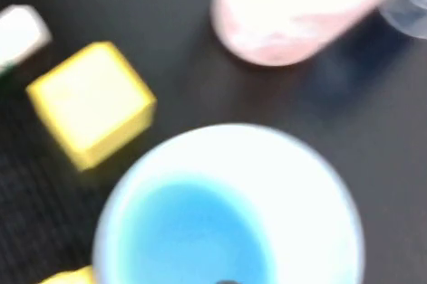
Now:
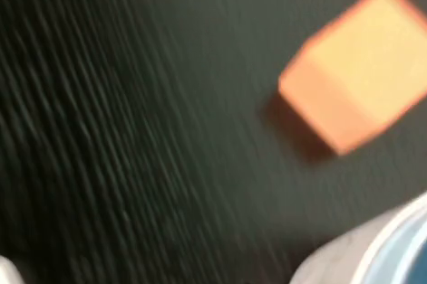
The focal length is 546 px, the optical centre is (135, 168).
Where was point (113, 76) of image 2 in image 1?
out of view
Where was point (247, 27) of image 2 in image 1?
out of view
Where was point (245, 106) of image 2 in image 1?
out of view
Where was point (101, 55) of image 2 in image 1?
out of view
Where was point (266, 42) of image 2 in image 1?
out of view
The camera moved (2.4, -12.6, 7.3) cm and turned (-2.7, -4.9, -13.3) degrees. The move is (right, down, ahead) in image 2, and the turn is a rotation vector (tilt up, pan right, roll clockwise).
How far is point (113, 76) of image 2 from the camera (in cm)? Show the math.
Same point in image 1: out of view, so can't triangulate
Depth ≈ 22.9 cm
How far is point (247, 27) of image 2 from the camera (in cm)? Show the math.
Same point in image 1: out of view, so can't triangulate
Depth ≈ 23.3 cm
